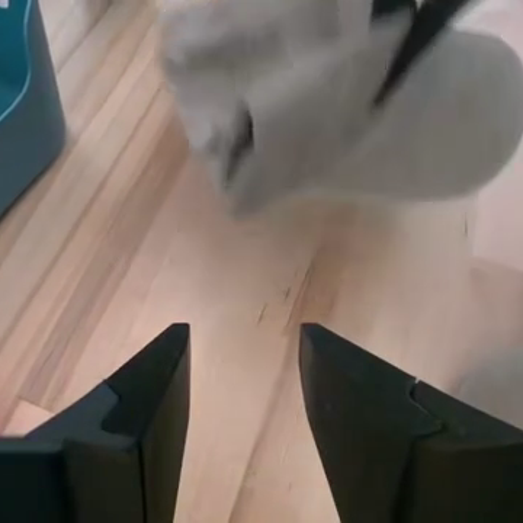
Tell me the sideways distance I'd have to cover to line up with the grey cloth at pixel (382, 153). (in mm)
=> Best guess: 71 mm to the right.
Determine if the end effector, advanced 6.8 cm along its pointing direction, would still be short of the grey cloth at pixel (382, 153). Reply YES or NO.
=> YES
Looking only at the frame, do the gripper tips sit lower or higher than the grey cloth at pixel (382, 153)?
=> In the frame, the gripper tips appear lower than the grey cloth at pixel (382, 153).
